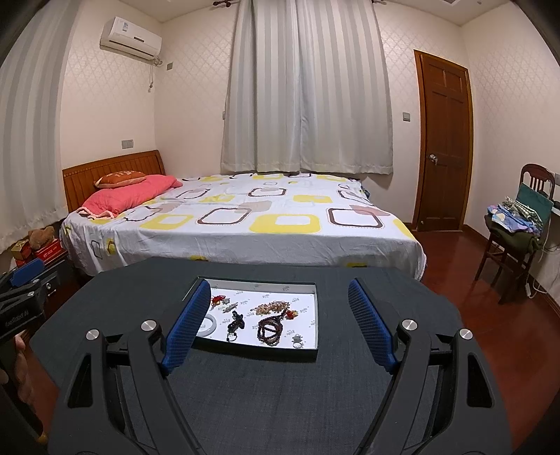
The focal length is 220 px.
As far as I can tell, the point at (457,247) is five feet from the camera.
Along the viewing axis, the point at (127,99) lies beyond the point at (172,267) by three feet.
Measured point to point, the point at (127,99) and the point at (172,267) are seven feet apart.
